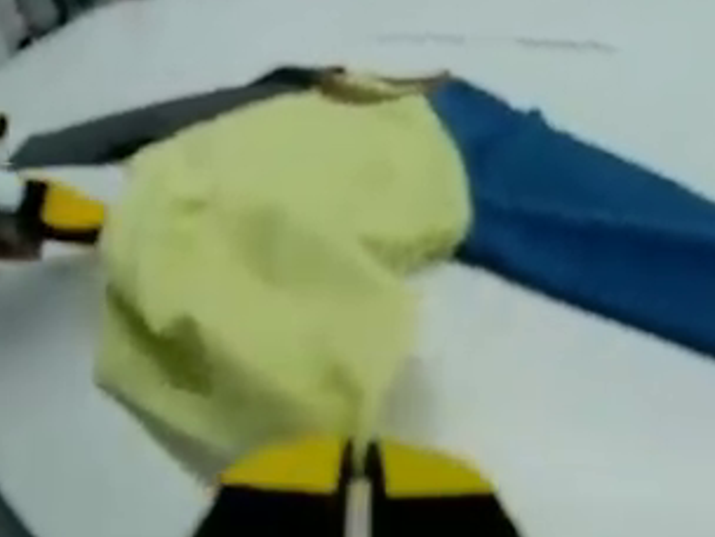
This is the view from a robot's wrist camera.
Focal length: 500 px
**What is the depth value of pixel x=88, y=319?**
~28.6 cm

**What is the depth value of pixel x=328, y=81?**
~44.5 cm

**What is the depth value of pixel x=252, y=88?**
~49.0 cm

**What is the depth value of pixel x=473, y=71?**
~43.0 cm

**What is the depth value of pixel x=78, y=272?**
~32.5 cm

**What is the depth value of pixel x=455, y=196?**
~29.0 cm

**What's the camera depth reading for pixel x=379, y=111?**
~38.8 cm

